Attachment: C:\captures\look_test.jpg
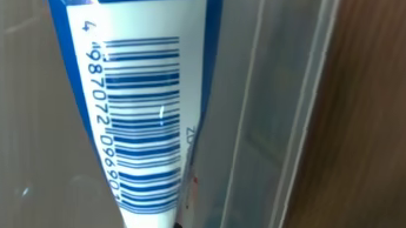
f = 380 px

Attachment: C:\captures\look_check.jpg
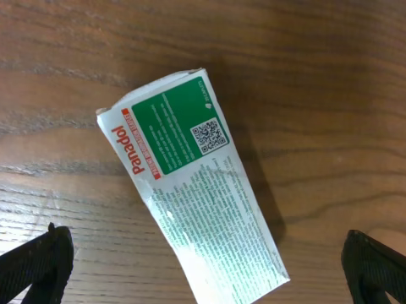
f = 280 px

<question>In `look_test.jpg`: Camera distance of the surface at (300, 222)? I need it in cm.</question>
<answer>28.1 cm</answer>
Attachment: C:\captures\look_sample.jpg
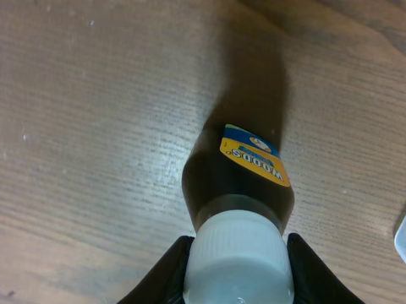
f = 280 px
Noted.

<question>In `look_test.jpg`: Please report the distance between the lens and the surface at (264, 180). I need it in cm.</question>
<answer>25.7 cm</answer>
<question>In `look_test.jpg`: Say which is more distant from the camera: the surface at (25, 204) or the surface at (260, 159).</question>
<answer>the surface at (260, 159)</answer>
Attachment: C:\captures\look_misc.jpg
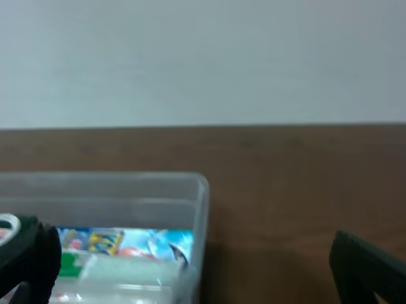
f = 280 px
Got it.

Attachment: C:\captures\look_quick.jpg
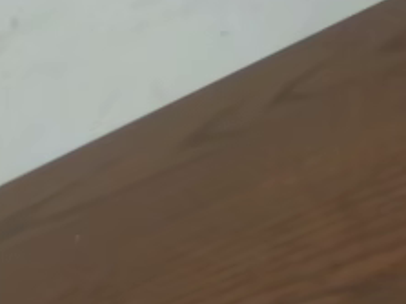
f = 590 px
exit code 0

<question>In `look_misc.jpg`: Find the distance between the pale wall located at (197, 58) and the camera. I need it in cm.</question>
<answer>56.5 cm</answer>
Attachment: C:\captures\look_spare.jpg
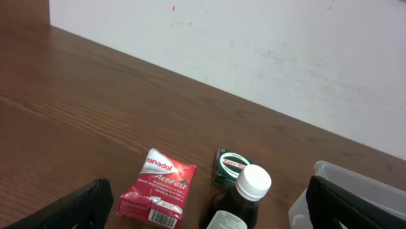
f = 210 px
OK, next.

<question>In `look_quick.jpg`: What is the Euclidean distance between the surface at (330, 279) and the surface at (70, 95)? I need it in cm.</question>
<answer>39.7 cm</answer>
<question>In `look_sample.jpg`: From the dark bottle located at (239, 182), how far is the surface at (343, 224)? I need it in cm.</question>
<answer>12.1 cm</answer>
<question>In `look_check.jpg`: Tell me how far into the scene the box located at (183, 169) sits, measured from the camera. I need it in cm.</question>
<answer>12.1 cm</answer>
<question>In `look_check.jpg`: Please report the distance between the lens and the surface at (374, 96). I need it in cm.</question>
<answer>17.2 cm</answer>
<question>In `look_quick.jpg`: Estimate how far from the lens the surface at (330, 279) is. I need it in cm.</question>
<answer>33.6 cm</answer>
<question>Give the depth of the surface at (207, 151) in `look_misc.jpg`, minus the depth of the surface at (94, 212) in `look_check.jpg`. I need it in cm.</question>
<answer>38.3 cm</answer>
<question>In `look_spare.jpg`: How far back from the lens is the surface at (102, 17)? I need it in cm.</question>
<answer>59.6 cm</answer>
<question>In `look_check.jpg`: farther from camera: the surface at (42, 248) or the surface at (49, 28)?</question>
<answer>the surface at (49, 28)</answer>
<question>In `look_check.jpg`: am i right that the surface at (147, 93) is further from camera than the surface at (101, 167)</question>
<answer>nope</answer>
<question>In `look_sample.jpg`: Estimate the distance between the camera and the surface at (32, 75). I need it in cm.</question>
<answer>17.5 cm</answer>
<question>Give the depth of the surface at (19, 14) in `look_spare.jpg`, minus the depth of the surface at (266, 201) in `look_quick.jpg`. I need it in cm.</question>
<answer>12.9 cm</answer>
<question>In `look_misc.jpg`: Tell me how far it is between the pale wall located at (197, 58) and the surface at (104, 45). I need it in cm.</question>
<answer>20.1 cm</answer>
